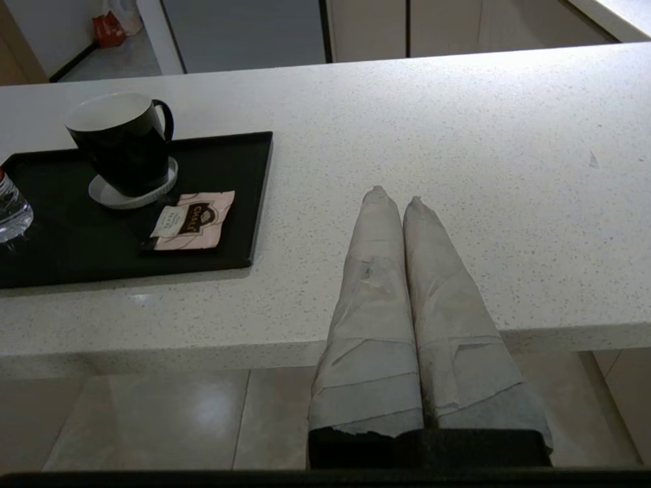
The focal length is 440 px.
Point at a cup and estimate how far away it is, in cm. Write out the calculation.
Location: (112, 124)
Opposite edges: (102, 96), (163, 183)
Size in pixels = √((163 - 102)² + (183 - 96)²) = 106 px
Physical size ≈ 11.4 cm
Distance = focal length × physical size / size in pixels = 440 × 11.4 / 106 = 47.3 cm
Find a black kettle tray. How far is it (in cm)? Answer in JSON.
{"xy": [79, 245], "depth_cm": 46.2}
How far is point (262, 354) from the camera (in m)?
0.369
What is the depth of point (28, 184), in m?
0.550
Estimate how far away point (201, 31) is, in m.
1.736
